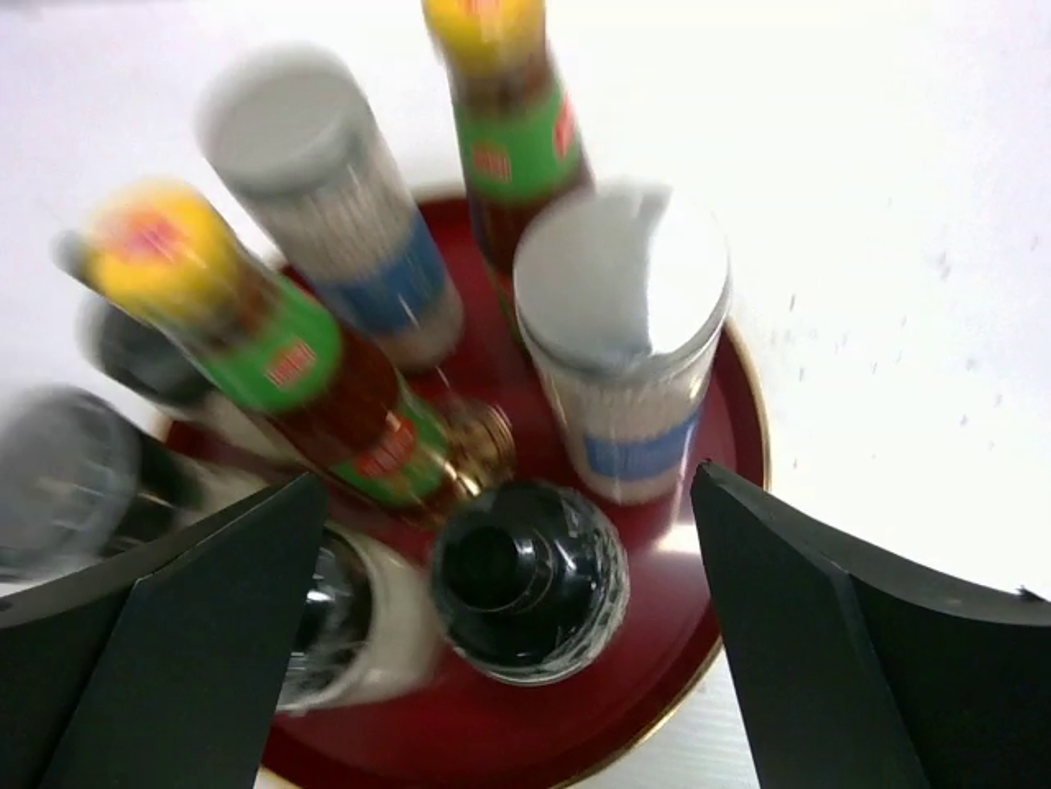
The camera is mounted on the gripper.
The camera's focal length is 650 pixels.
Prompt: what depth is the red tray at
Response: The red tray sits 275 mm from the camera.

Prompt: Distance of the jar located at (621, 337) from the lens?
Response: The jar located at (621, 337) is at a depth of 167 mm.

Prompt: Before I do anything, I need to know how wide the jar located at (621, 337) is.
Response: The real-world width of the jar located at (621, 337) is close to 51 mm.

